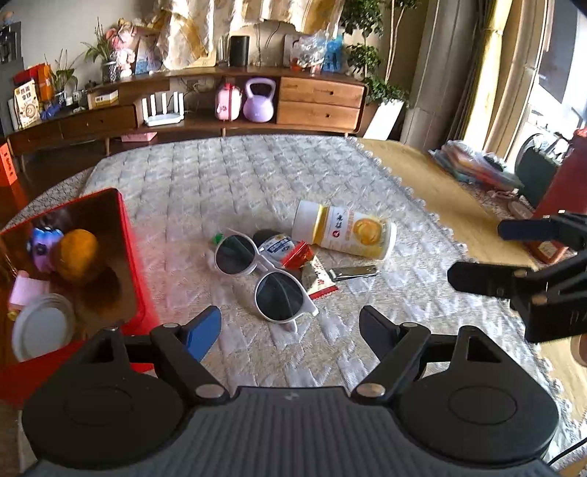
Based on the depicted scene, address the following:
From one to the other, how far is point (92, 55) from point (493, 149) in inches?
105.05

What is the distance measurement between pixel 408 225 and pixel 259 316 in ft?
0.797

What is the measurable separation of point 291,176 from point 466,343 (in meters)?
0.373

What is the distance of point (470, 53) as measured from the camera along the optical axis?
1120 mm

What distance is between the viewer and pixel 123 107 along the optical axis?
4.050 ft

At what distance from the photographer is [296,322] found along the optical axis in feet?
0.759

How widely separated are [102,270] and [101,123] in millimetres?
1602

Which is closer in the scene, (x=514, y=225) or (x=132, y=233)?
(x=514, y=225)

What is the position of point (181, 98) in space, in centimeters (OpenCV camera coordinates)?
(-67.4, -90.7, 143.4)

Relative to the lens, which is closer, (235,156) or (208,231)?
(208,231)

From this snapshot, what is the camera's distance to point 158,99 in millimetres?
1405

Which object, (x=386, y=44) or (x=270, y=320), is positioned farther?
(x=386, y=44)

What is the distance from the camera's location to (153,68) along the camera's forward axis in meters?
1.320

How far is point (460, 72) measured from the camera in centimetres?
122.4

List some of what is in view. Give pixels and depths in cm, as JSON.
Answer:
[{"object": "metal nail clipper", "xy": [354, 272], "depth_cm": 27.1}, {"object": "small dark jar", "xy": [262, 235], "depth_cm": 28.9}, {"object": "red box", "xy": [128, 253], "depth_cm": 18.4}, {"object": "white-and-yellow bottle", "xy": [345, 231], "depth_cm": 27.3}, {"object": "quilted cover", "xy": [257, 176], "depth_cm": 40.4}]

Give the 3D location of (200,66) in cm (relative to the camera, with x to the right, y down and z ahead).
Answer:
(-56.3, -110.5, 138.4)

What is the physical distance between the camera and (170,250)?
0.276 m

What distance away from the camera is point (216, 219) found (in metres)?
0.321
